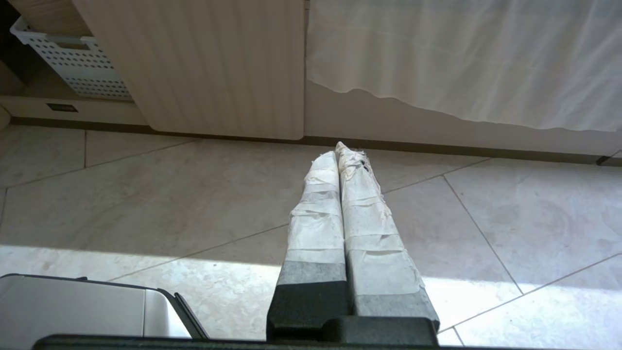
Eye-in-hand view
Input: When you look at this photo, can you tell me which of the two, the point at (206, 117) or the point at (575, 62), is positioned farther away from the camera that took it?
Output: The point at (206, 117).
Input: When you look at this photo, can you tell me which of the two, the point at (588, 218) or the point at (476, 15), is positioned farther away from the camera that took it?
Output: The point at (588, 218).
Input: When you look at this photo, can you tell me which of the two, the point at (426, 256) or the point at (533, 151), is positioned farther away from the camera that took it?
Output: The point at (533, 151).
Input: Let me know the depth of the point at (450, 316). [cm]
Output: 63.5 cm.
